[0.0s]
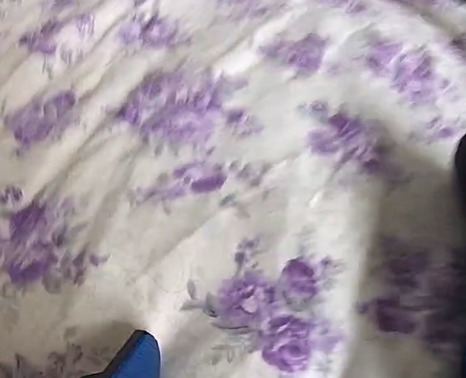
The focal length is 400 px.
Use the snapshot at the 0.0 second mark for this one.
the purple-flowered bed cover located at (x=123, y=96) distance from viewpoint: 8 inches
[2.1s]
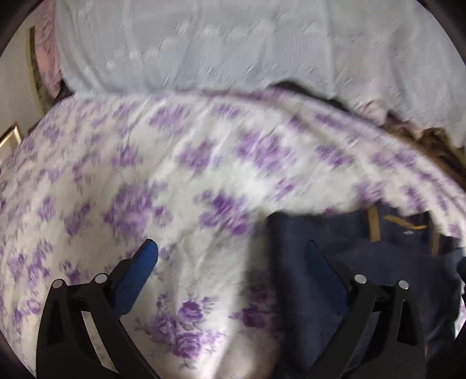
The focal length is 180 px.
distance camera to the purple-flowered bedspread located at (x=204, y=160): 7 inches
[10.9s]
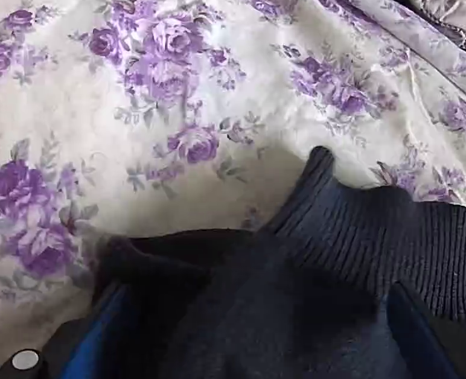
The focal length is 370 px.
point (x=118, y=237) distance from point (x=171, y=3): 5 inches
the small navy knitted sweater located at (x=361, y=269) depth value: 5 inches
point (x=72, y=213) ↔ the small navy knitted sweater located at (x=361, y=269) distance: 4 inches
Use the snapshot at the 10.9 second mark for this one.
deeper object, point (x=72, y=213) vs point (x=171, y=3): point (x=171, y=3)
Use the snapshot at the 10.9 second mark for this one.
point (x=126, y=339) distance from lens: 4 inches
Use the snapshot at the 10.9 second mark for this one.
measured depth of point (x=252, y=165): 6 inches
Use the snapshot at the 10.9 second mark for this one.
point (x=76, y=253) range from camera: 4 inches
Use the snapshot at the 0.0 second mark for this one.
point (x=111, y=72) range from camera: 9 inches
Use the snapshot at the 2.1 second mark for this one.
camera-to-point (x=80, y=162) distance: 8 inches
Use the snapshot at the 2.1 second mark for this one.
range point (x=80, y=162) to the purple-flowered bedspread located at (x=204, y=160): 8 inches
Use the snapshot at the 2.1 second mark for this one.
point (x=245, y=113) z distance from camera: 10 inches
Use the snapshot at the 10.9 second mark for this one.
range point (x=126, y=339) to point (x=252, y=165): 3 inches
